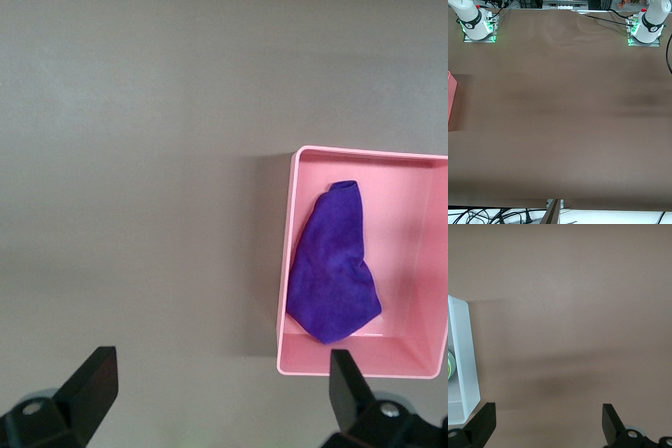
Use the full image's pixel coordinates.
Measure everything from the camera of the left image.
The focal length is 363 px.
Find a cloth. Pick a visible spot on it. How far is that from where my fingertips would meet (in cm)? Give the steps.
Where the fingertips would meet: pixel (227, 357), depth: about 16.4 cm
Cloth: pixel (332, 271), depth: about 56.1 cm
Ahead = object depth - fingertip depth = 56.1 - 16.4 = 39.7 cm
Right of the fingertips: about 13.7 cm
Down from the fingertips: about 1.1 cm
Total distance = sqrt(ahead^2 + right^2 + down^2) = sqrt(39.7^2 + 13.7^2 + 1.1^2) = 42.0 cm
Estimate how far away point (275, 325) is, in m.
0.609
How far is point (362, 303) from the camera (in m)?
0.568
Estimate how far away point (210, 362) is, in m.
0.619
